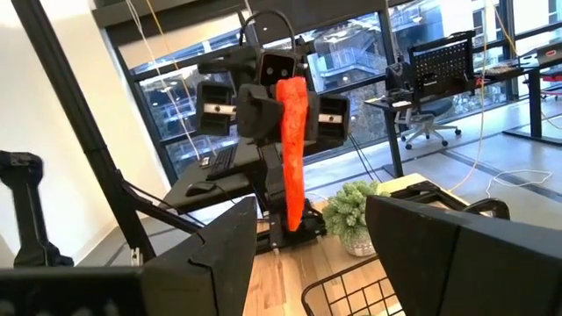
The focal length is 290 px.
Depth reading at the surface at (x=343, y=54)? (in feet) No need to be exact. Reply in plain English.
From the viewpoint of this photo, the surface at (x=343, y=54) is 12 ft away.

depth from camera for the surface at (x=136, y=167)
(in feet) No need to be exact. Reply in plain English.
The distance from the camera to the surface at (x=136, y=167) is 11 ft.

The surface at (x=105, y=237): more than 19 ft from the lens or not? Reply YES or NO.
NO

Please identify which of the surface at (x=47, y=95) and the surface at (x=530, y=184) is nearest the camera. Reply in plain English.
Between the surface at (x=47, y=95) and the surface at (x=530, y=184), the lens is nearest to the surface at (x=530, y=184).

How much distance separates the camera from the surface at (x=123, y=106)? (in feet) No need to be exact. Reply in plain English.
The camera is separated from the surface at (x=123, y=106) by 11 ft.

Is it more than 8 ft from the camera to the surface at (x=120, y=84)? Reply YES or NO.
YES

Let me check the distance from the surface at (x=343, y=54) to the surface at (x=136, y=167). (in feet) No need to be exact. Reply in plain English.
The distance of the surface at (x=343, y=54) from the surface at (x=136, y=167) is about 10 ft.

